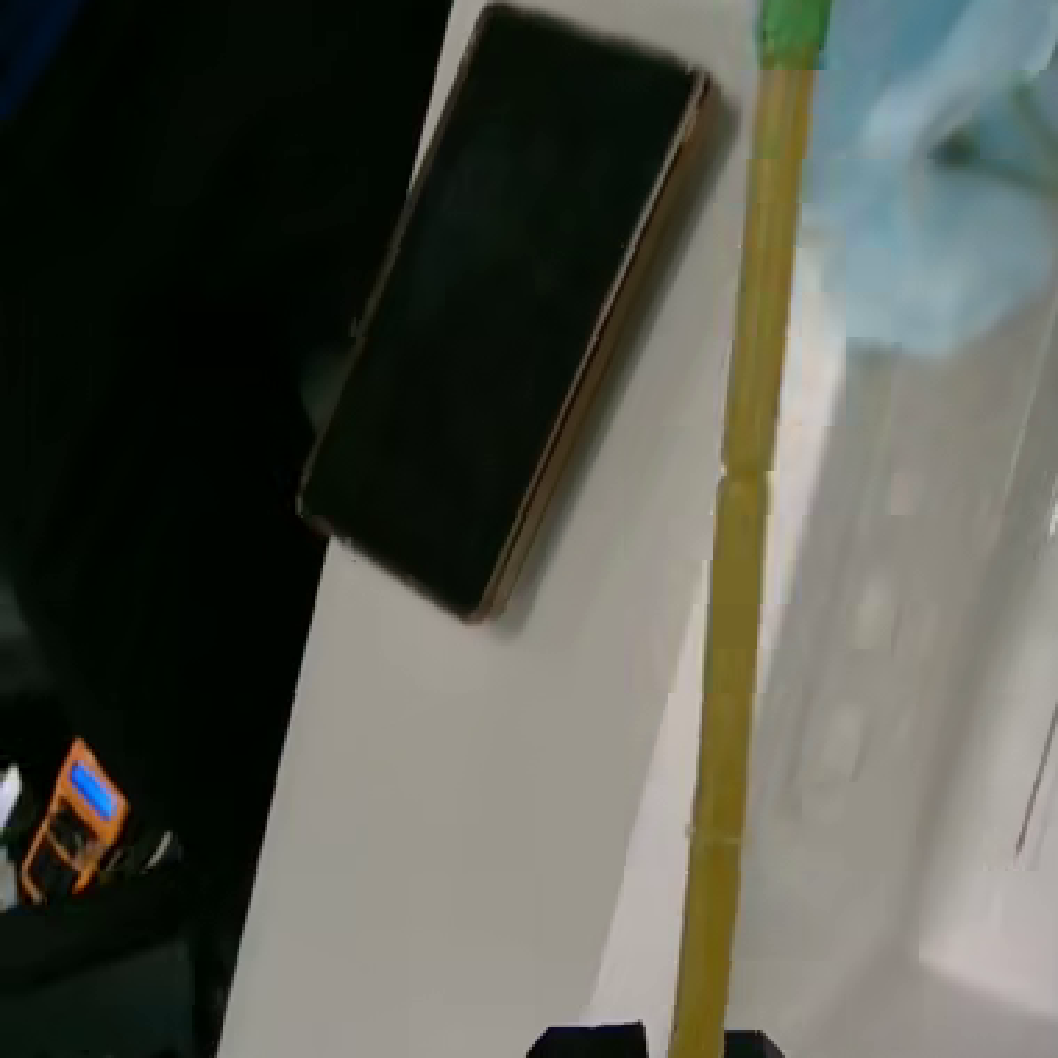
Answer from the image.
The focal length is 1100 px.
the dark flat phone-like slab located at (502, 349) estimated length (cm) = 16.2
